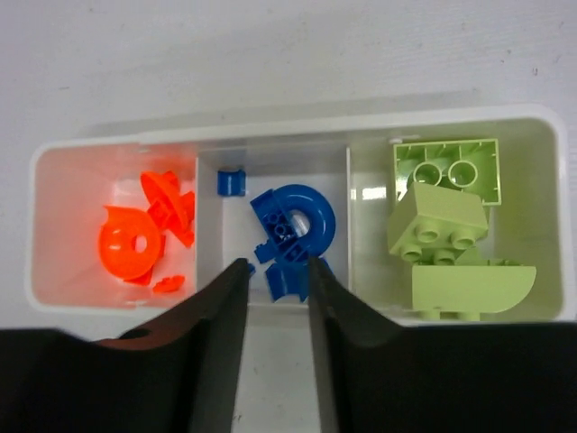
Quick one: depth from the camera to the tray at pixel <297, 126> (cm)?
17.0 centimetres
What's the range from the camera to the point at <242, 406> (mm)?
232 millimetres
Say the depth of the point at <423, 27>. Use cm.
22.0 centimetres
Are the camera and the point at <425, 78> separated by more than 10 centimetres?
yes
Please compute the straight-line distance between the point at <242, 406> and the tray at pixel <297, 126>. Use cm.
18.2 centimetres
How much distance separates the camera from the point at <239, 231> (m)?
0.234 metres
